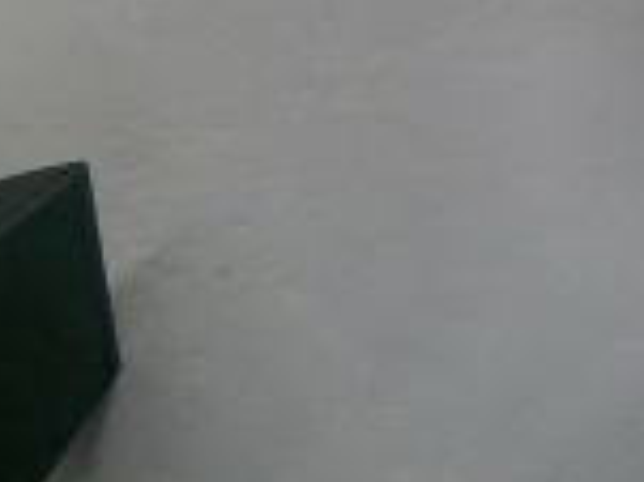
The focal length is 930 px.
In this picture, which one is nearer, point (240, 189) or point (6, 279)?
point (6, 279)

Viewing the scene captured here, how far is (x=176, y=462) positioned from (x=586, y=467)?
1.62 inches

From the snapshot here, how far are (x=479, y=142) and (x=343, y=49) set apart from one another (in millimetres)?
21

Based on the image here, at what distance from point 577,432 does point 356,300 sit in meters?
0.027

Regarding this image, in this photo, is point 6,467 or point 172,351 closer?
point 6,467

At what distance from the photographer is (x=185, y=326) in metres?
0.103

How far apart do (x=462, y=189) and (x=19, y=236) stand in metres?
0.047

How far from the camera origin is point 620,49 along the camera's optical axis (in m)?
0.109

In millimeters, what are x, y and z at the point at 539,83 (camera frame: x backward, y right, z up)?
(-109, 26, 19)

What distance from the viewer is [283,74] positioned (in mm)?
114

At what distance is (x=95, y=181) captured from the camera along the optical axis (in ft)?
0.369

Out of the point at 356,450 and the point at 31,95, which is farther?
the point at 31,95

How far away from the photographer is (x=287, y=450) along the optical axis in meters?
0.096

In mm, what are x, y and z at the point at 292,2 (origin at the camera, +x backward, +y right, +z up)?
(-119, -3, 30)

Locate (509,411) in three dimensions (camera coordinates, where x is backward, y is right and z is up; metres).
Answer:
(-0.094, 0.019, -0.018)

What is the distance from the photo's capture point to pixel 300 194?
0.108m

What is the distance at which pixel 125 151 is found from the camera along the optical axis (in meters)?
0.113

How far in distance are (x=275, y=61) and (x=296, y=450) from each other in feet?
0.155

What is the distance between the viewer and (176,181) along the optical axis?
0.111 metres

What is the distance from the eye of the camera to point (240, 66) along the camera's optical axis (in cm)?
11.6
